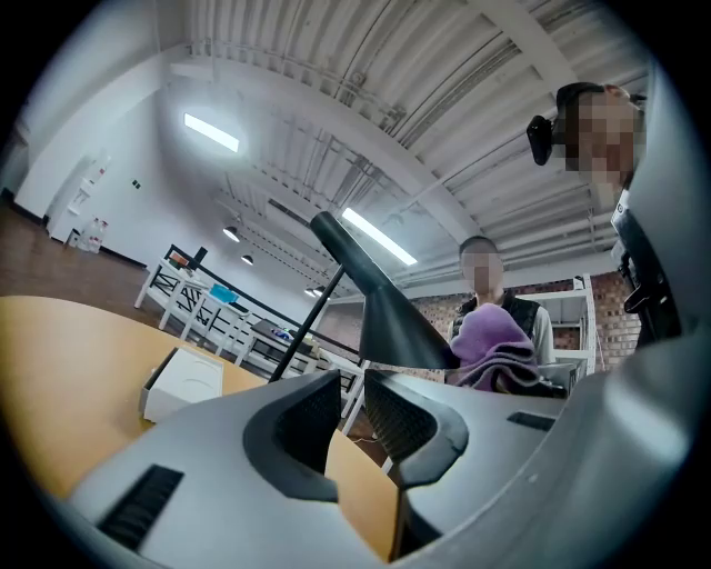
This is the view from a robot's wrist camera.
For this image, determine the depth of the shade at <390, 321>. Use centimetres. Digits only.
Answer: 19.5
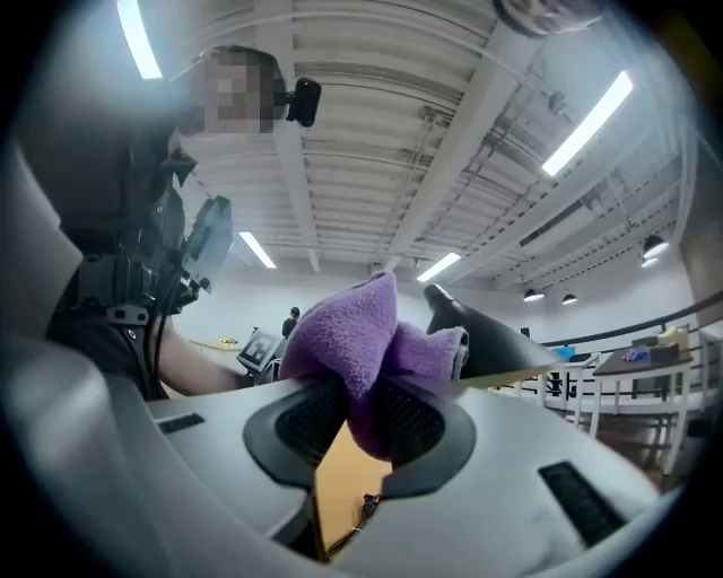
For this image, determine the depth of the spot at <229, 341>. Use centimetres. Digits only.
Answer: 235.2
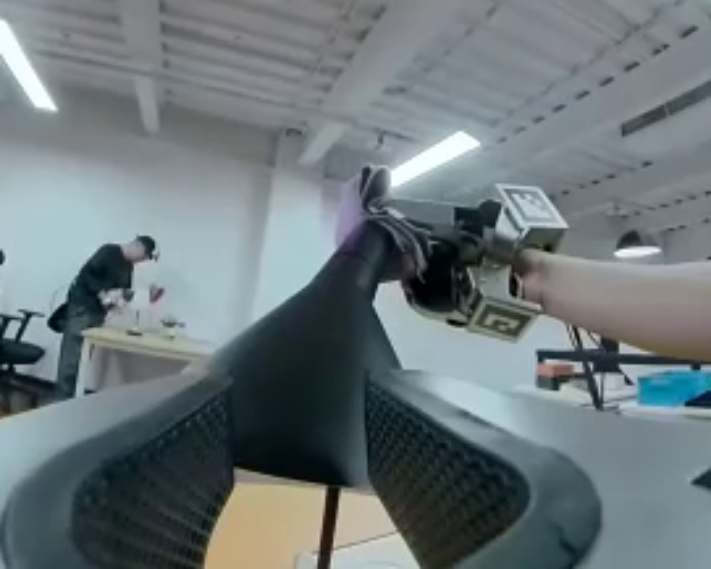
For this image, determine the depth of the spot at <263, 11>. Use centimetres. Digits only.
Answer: 208.1
